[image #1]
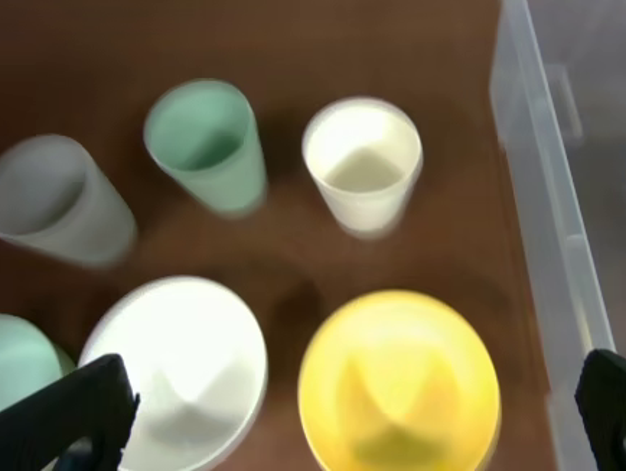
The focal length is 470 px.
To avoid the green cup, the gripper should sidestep right.
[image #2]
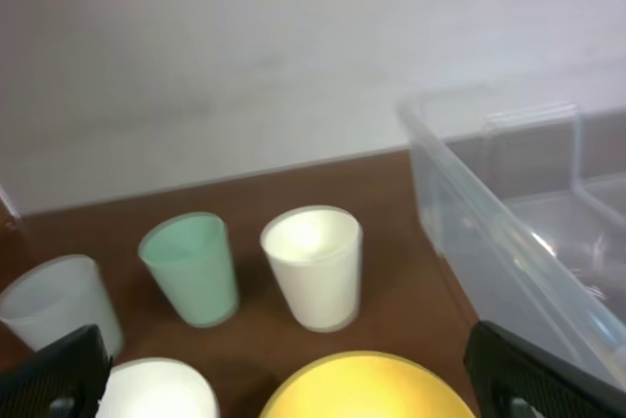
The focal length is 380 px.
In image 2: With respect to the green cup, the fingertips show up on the right side of the frame.
